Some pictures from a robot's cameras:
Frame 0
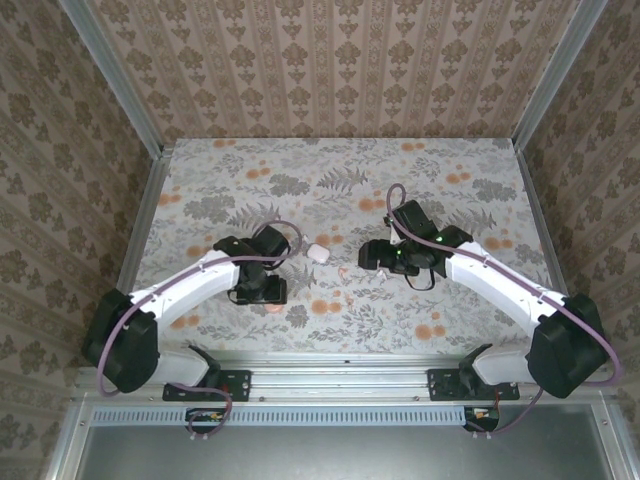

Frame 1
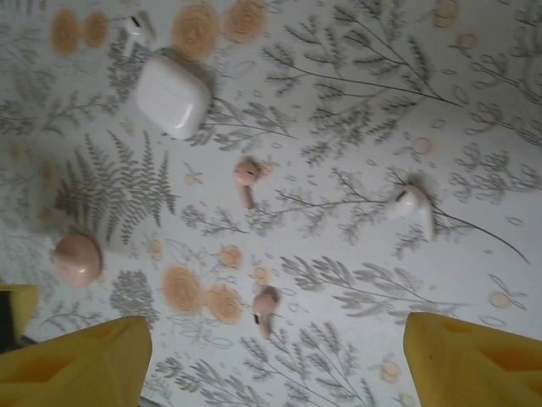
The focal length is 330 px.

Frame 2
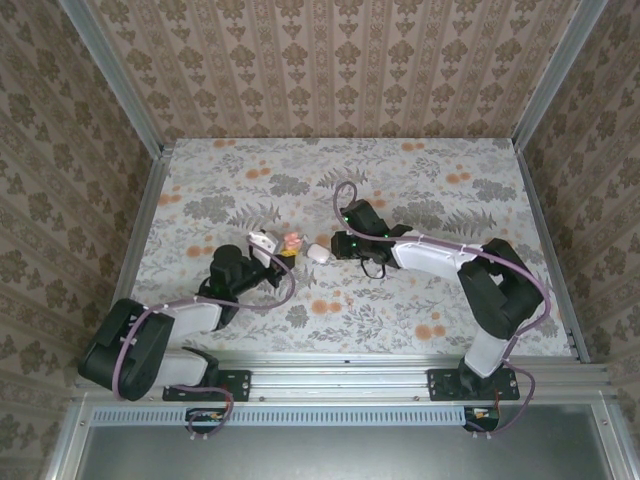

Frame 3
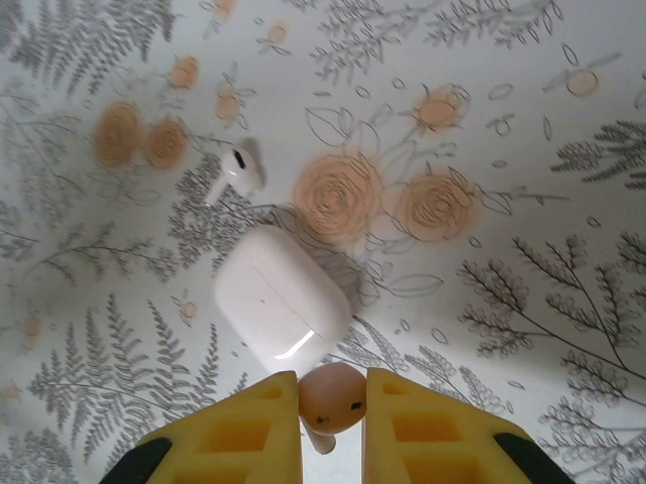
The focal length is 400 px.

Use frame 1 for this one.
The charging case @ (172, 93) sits 22.3cm from the camera.
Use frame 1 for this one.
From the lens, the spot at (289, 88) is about 20.8cm away.
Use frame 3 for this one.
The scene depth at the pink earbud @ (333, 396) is 8.5cm.
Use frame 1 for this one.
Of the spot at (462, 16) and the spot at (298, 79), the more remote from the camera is the spot at (298, 79).
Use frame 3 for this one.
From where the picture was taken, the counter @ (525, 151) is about 14.0cm away.
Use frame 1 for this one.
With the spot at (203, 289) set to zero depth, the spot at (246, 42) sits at -3.7cm.
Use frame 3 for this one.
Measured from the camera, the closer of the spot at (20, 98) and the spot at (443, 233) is the spot at (443, 233).
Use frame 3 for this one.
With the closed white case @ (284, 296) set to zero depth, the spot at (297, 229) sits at 2.4cm.
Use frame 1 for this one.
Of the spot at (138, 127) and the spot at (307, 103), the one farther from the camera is the spot at (138, 127).
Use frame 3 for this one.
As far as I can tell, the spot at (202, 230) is 19.6cm from the camera.
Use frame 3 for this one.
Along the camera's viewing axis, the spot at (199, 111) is 20.5cm out.
